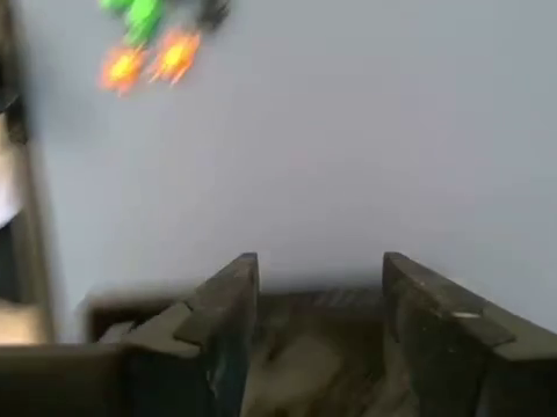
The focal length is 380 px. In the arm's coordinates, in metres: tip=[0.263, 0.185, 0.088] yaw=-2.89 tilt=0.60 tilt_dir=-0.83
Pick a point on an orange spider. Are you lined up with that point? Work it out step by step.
Orange spider: pixel (174, 61)
Going straight down, the gripper lands at: (361, 269)
Error right in the image ≈ -0.113 m
Error up in the image ≈ 0.130 m
Image right, in the arm's axes = (cos(yaw), sin(yaw)) = (cos(-2.89), sin(-2.89)) = (-0.969, -0.249)
Image up, in the arm's axes = (-sin(yaw), cos(yaw)) = (0.249, -0.969)
Move = error right · image right + error up · image up = -0.113 · (-0.969, -0.249) + 0.130 · (0.249, -0.969) = (0.142, -0.098) m
Target = tip + move = (0.263, 0.185) + (0.142, -0.098) = (0.405, 0.087) m
Length of the move = √(0.142² + (-0.098)²) = 0.173 m
Lined up (within 0.02 m)? 0.173 ≥ 0.02, so no
